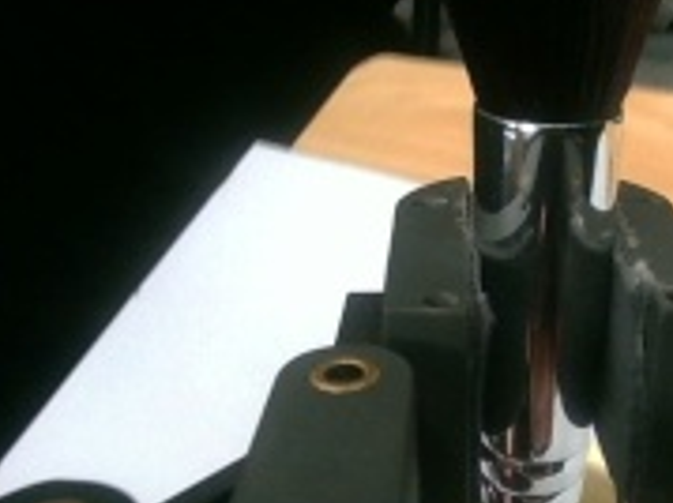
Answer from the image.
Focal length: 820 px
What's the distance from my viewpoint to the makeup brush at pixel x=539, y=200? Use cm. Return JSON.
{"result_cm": 8.6}
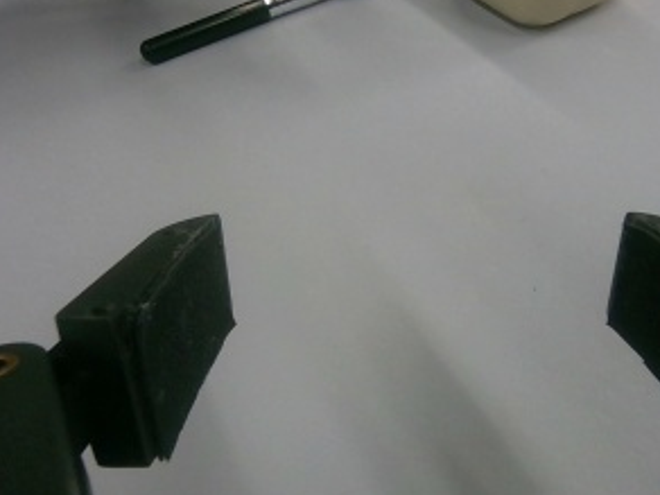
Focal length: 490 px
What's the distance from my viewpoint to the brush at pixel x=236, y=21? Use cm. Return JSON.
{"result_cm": 28.6}
